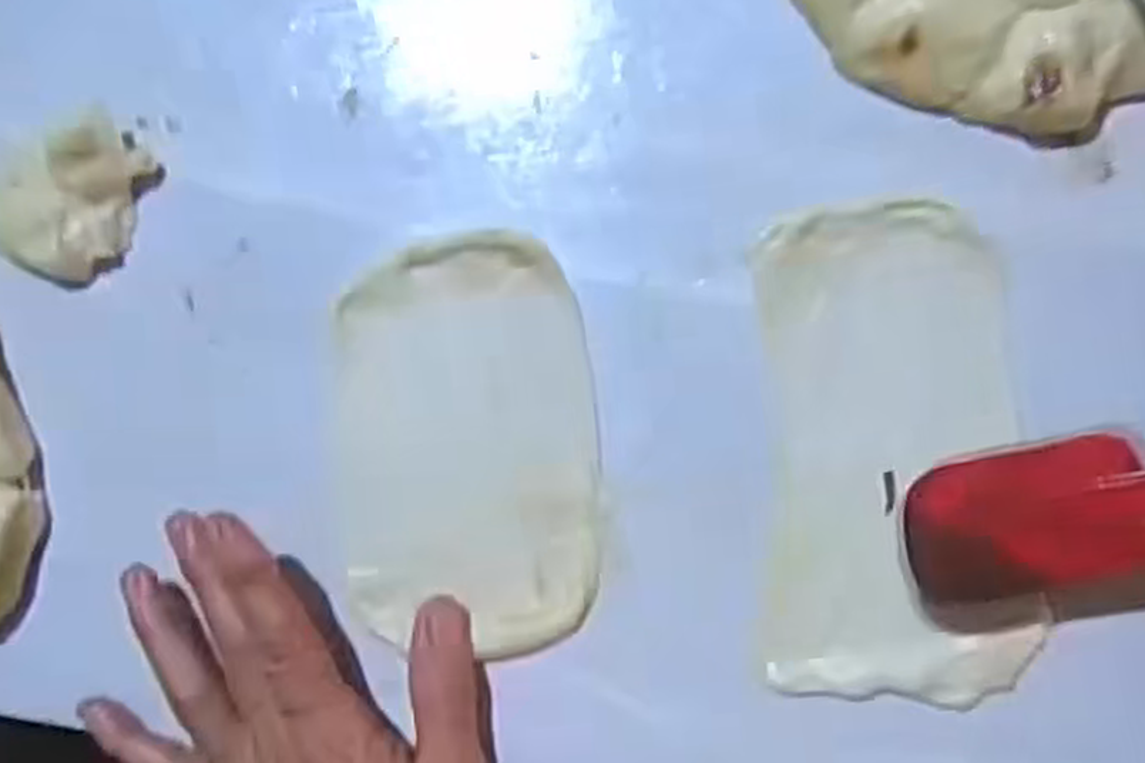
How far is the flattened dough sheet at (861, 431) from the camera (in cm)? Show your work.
Endpoints: (902, 200), (915, 700)
Real size ≈ 16.7 cm
Apparent size = √((915 - 902)² + (700 - 200)²) = 500 px
Focal length ≈ 1080 px
Distance = focal length · real size / apparent size = 1080 · 16.7 / 500 = 36.1 cm
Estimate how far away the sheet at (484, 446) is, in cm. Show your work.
Endpoints: (459, 233), (486, 659)
Real size ≈ 14.7 cm
Apparent size = √((486 - 459)² + (659 - 233)²) = 427 px
Distance = focal length · real size / apparent size = 1080 · 14.7 / 427 = 37.2 cm
